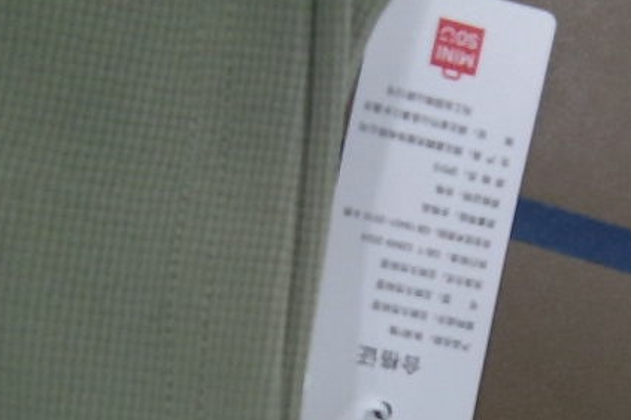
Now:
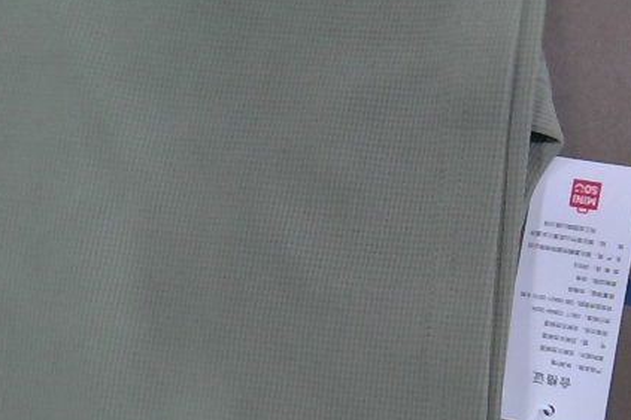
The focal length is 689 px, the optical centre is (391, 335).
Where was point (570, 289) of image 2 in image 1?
[426, 208]
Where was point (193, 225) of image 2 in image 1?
out of view
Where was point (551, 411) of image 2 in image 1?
[386, 413]
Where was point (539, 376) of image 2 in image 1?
[369, 352]
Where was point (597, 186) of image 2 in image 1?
[477, 35]
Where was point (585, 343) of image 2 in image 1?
[446, 299]
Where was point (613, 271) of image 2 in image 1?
[496, 183]
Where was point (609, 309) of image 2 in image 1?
[486, 244]
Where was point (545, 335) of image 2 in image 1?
[381, 284]
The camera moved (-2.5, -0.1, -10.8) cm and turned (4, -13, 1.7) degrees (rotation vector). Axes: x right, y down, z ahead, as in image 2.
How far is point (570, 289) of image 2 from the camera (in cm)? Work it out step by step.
In image 1: (426, 208)
Lens distortion: small
Without the rotation = (426, 208) rotated by (-4, 13, -1.7) degrees = (583, 250)
Shift in y = 250 - 289 = -39 px
Pixels from centre = 250 - 335 = -85 px
Depth = (focal length · move down - pixels from centre · move ahead) / shift = (689 · (-0.1) - (-85) · (-10.8)) / (-39) = (-68.9 - 918) / (-39) = -986.9 / (-39) = 25.3 cm
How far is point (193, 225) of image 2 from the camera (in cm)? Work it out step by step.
In image 1: out of view, so can't triangulate
Depth by eye ≈ 26.4 cm
